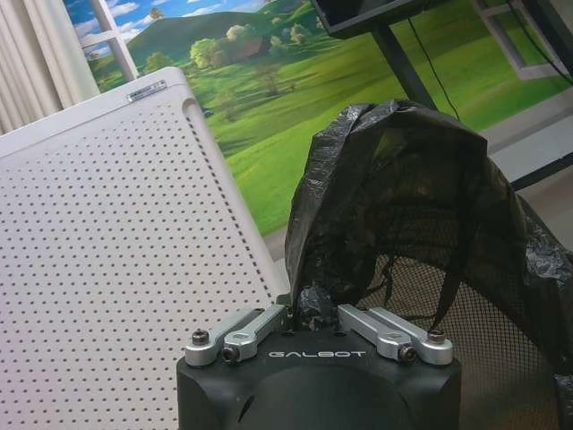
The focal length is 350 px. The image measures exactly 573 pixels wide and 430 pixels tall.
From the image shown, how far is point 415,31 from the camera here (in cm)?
120.6

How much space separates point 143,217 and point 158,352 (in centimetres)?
21.5

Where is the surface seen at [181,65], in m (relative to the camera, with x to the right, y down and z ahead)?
(-0.355, -0.525, 1.186)

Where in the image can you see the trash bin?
[466, 305]

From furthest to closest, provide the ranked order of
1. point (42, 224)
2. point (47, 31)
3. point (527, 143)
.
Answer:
point (527, 143) > point (47, 31) > point (42, 224)

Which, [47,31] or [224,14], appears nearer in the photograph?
[47,31]

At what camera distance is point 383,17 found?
3.166 feet

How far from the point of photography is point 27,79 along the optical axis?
101.6 cm

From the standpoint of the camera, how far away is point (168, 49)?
1201 mm

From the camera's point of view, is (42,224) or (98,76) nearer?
(42,224)

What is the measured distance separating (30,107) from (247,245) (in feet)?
2.849

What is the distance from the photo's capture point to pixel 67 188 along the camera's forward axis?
0.585 meters

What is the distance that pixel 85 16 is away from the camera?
1.218 meters

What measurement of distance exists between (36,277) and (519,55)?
59.93 inches

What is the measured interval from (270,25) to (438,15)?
58.9 centimetres

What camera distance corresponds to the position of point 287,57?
3.935 feet

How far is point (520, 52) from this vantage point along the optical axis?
3.973 feet

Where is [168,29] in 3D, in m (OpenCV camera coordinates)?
(-0.407, -0.665, 1.213)
